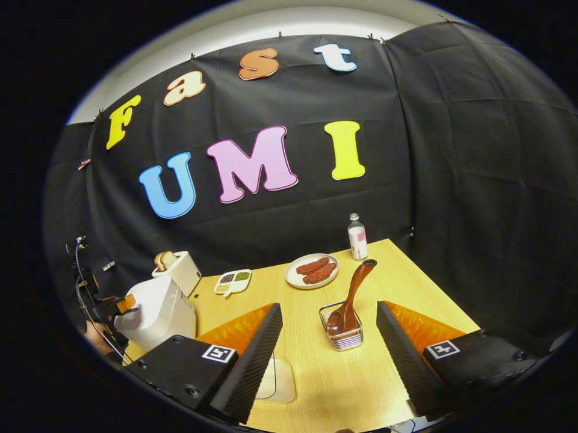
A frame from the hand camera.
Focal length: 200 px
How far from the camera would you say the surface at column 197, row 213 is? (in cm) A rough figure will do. 84 centimetres from the camera.
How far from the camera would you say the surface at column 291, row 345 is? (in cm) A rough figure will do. 37 centimetres from the camera.
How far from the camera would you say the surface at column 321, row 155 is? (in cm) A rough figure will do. 79 centimetres from the camera.
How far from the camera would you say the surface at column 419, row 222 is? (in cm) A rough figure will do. 80 centimetres from the camera.
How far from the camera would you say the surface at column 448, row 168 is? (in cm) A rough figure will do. 57 centimetres from the camera.
